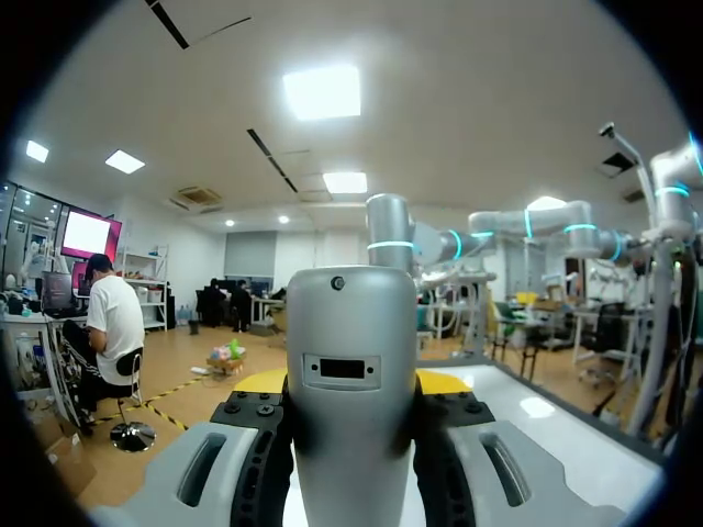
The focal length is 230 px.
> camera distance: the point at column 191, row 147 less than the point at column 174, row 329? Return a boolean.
true
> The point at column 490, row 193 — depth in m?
3.23 metres
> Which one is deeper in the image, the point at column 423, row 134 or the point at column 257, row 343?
the point at column 257, row 343
